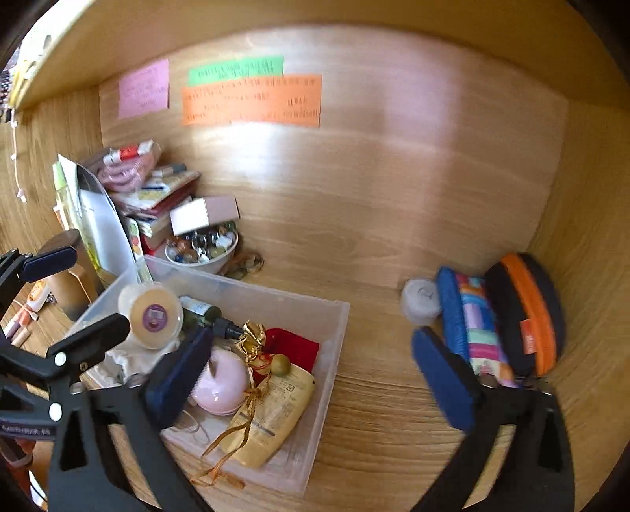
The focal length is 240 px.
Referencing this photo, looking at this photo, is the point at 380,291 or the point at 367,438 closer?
the point at 367,438

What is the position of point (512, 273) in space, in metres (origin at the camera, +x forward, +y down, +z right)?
(0.202, 0.013, 0.223)

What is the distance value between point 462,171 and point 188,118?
374mm

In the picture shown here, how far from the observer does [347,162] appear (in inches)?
10.65

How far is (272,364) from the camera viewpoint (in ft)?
0.646

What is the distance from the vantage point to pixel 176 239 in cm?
31.4

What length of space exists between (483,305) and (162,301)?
34.6 centimetres

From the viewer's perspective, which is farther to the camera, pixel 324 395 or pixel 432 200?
pixel 432 200

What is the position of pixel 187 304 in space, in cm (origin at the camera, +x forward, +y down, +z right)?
(24.0, 4.6, -13.6)

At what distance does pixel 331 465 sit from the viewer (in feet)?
0.516

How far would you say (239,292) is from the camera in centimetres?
23.6

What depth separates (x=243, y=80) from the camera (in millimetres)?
232

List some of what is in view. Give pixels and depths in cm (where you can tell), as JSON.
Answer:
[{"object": "small white jar", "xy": [421, 301], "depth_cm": 29.4}, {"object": "clear plastic bin", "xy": [334, 334]}, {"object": "gold ribbon", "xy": [252, 338], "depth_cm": 21.5}, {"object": "pink round case", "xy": [224, 381], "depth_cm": 17.7}, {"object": "tan tube", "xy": [271, 417], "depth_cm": 16.5}, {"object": "blue patchwork pouch", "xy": [468, 322], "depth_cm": 21.2}]

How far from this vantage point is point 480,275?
0.955ft

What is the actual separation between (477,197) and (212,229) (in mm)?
353

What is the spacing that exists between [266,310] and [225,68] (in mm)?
306

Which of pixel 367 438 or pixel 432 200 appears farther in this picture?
pixel 432 200

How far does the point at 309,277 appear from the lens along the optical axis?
366mm
